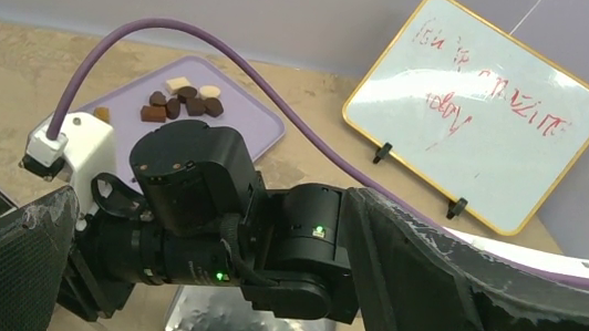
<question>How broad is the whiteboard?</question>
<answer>35.0 centimeters.</answer>
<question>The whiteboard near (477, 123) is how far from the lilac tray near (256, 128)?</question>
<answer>37.2 centimeters.</answer>
